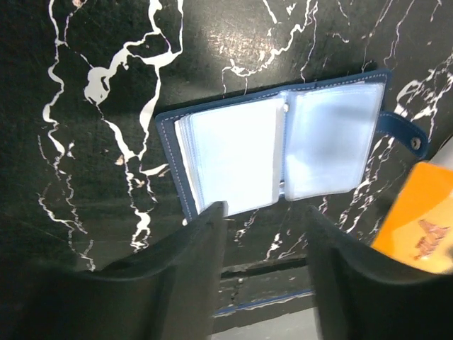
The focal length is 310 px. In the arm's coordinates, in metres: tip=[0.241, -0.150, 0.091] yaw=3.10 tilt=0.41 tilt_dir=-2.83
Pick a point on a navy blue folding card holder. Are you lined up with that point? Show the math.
Navy blue folding card holder: at (263, 145)
Spot straight below the gripper: (225, 137)
Offset right in the picture ≈ 0.026 m
Offset up in the picture ≈ -0.014 m
Picture right, in the arm's axes = (cos(yaw), sin(yaw)) = (cos(3.10), sin(3.10)) = (-0.999, 0.042)
Picture up, in the arm's axes = (-sin(yaw), cos(yaw)) = (-0.042, -0.999)
Move = offset right × picture right + offset up × picture up = 0.026 × (-0.999, 0.042) + (-0.014) × (-0.042, -0.999) = (-0.025, 0.015) m
Goal = tip + move = (0.241, -0.150) + (-0.025, 0.015) = (0.216, -0.135) m
Distance to move = √((-0.025)² + 0.015²) = 0.029 m
Lined up (within 0.02 m)? 0.029 ≥ 0.02, so no
